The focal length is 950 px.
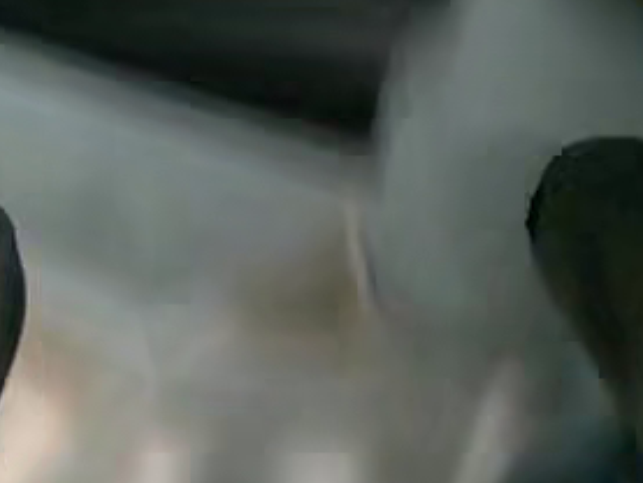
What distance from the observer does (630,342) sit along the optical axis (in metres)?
0.09

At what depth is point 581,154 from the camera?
0.10 meters

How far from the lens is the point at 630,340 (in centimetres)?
8.6

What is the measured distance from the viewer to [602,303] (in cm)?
8.9

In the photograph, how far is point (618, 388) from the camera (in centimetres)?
8.9

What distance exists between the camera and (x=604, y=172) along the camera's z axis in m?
0.10
